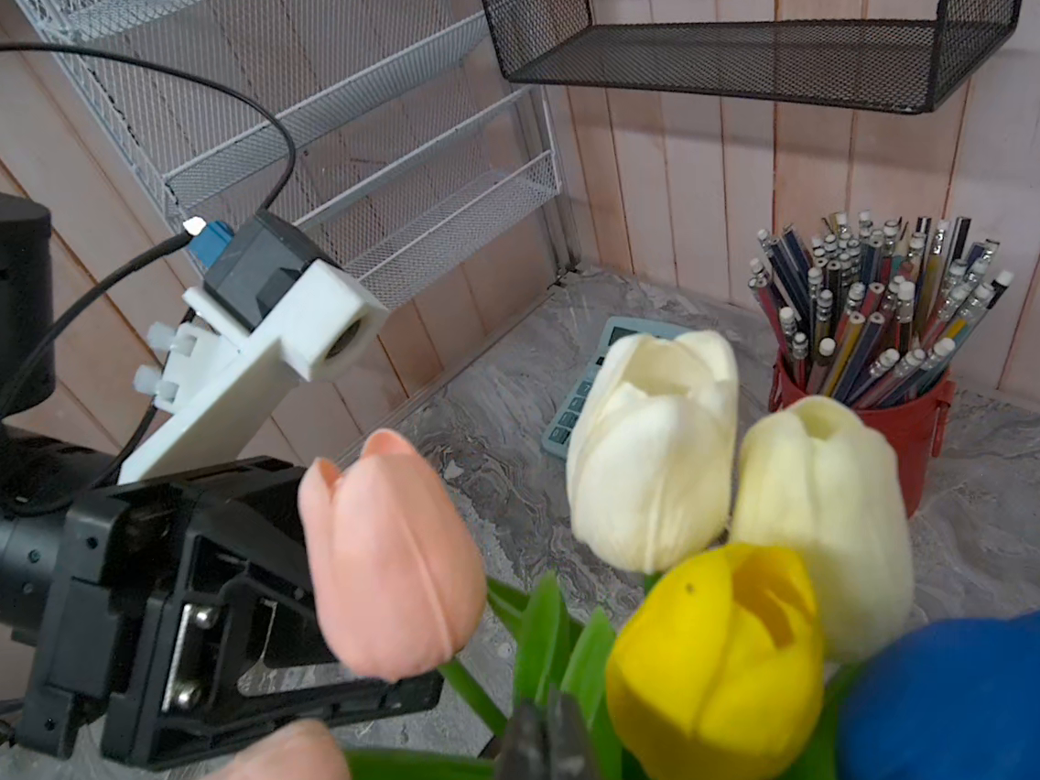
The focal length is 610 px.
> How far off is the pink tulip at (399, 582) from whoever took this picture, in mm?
119 mm, roughly.
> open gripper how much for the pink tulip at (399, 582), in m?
Around 0.031 m, I'd say.
